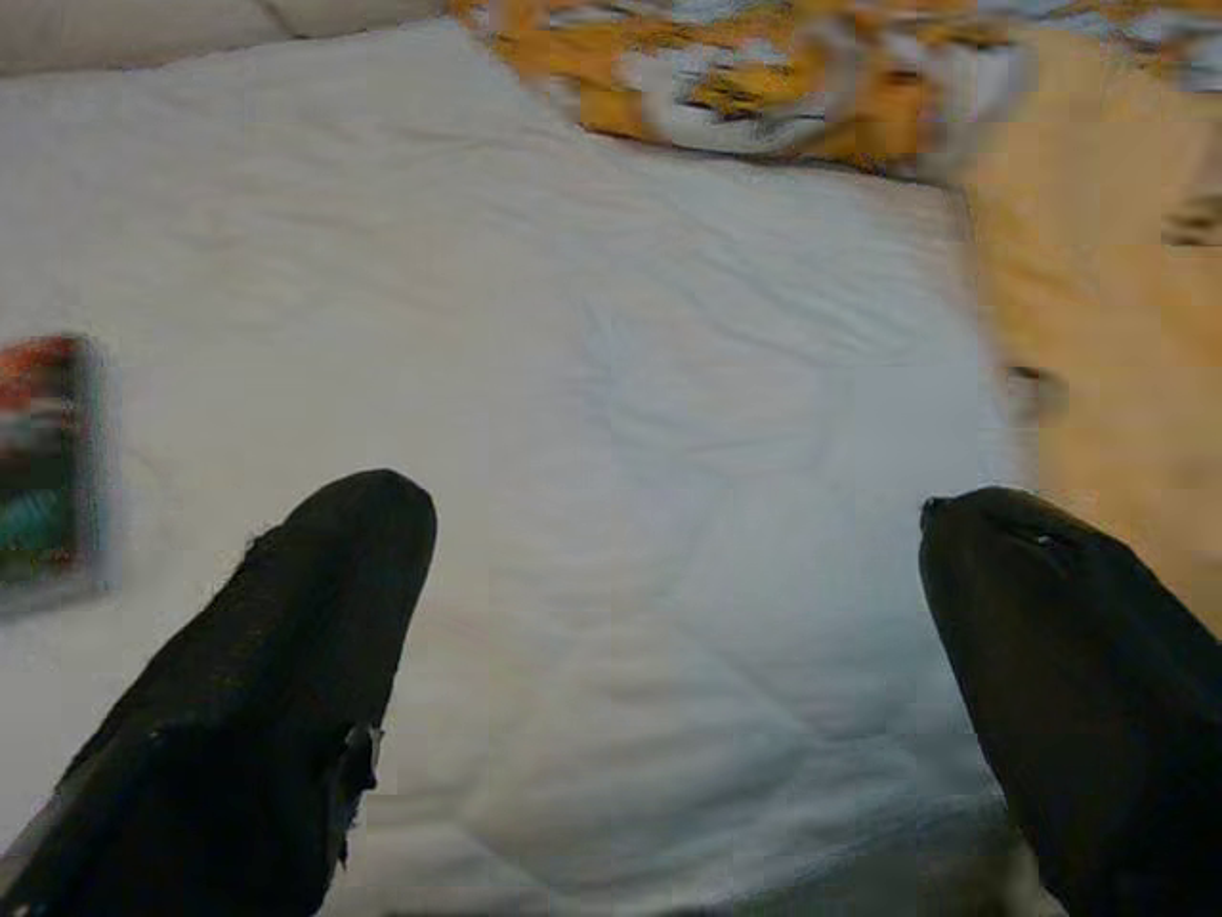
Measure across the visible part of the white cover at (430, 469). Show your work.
True size ~ 44.7 cm
Edge pixels: (107, 469), (1014, 469)
Size in pixels = 1014 - 107 = 907 px
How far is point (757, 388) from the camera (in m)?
0.427
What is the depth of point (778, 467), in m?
0.383
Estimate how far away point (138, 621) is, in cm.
32.6
